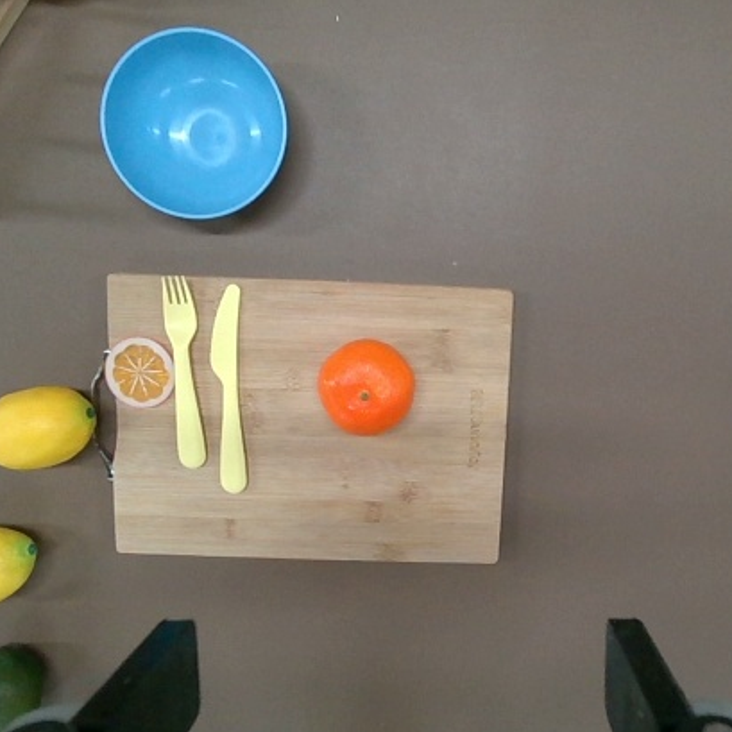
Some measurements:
Operator: What would you say the width of the orange seen at 364,378 is?
Robot: 71 millimetres
Operator: Set the gripper width for the blue bowl: how wide is it?
Robot: 135 millimetres
Operator: Could a parallel gripper set to 670 millimetres close around the cutting board seen at 403,494? True or false?
Robot: True
Operator: depth from camera for the orange seen at 364,378
Robot: 522 millimetres
